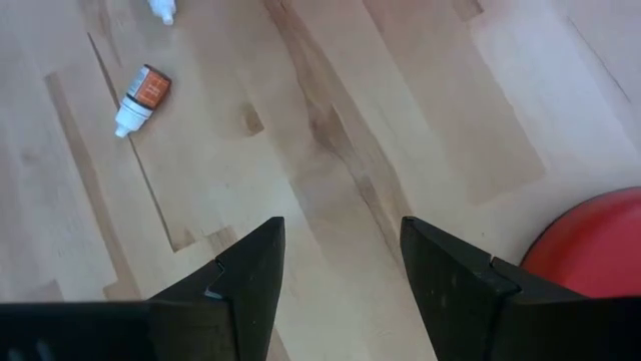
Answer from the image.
Input: What's the camera depth reading for the surface at (x=269, y=196), in cm? Answer in JSON.
Output: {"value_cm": 20.2}
Input: The surface at (x=423, y=225) vs the surface at (x=183, y=225): is the first one nearer the camera? Answer in JSON.
Output: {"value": true}
Input: What's the depth to the surface at (x=396, y=184), in cm? Answer in JSON.
Output: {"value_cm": 19.0}
Input: Quick sanity check: the surface at (x=283, y=53) more than 50 cm out from the camera? Answer in JSON.
Output: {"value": false}
Input: Compute the depth of the surface at (x=33, y=270) in camera coordinates. I need it in cm. Answer in JSON.
Output: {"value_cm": 22.6}
